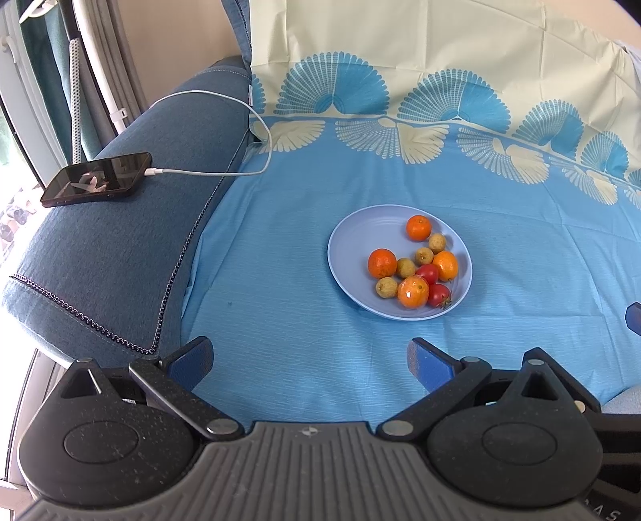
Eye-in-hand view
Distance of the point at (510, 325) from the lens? 12.4 inches.
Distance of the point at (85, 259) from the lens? 9.0 inches.
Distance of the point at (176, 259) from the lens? 13.9 inches.
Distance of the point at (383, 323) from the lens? 13.2 inches.
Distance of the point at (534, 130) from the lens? 19.6 inches.
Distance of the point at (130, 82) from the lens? 27.6 inches.
